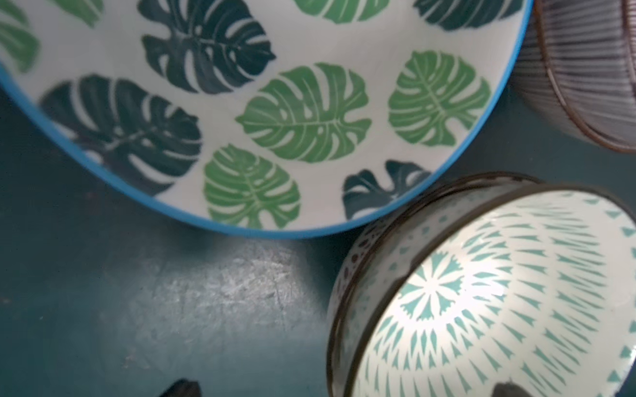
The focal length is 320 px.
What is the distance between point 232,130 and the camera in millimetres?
109

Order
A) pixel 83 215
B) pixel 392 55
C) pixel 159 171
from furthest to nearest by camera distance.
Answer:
1. pixel 83 215
2. pixel 392 55
3. pixel 159 171

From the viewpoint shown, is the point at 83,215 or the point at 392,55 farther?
the point at 83,215

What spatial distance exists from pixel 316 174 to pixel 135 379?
0.13 metres

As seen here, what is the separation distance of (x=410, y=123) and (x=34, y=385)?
0.18 m

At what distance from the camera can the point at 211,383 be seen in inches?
6.20

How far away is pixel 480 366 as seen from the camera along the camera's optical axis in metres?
0.15

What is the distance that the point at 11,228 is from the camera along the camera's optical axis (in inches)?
5.14

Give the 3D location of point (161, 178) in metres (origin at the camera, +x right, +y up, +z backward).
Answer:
(-0.036, 0.004, -0.081)

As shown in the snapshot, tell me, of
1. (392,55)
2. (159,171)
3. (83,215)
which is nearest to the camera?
(159,171)

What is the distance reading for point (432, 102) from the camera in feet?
0.31

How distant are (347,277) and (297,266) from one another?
0.05 metres

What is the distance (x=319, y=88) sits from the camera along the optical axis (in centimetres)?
12.0

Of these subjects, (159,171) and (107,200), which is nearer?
(159,171)

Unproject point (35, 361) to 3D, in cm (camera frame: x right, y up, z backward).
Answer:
(-11.5, -6.3, -14.1)

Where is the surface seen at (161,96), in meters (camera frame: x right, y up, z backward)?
(-0.044, 0.027, -0.098)

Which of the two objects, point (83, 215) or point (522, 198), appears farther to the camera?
point (83, 215)

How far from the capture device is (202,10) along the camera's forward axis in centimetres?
10.9

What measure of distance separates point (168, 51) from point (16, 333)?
0.402ft

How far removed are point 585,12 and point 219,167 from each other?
102 mm

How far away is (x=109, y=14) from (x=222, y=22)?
32mm

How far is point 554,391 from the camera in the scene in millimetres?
130

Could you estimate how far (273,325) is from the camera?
158mm
